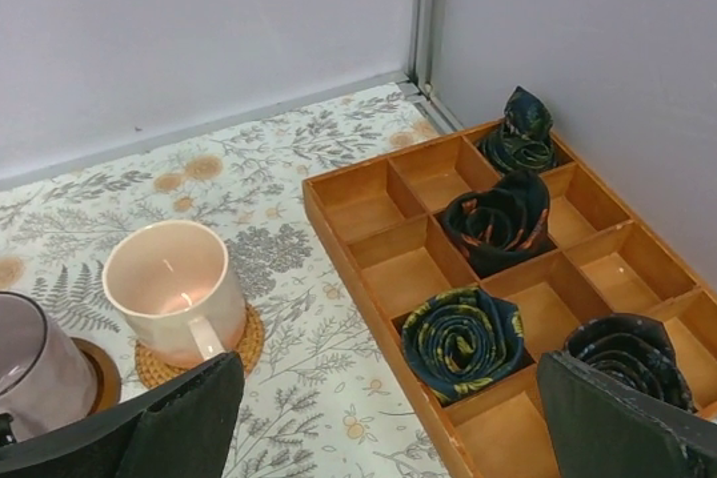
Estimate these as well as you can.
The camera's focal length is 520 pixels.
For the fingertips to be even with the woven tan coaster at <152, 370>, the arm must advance 0.145 m.
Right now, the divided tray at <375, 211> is 0.397 m from the gripper tips.
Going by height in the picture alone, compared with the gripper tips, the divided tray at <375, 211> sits higher.
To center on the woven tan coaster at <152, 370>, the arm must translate left.
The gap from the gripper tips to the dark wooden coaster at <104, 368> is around 0.357 m.
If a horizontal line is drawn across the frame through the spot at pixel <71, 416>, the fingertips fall above it.
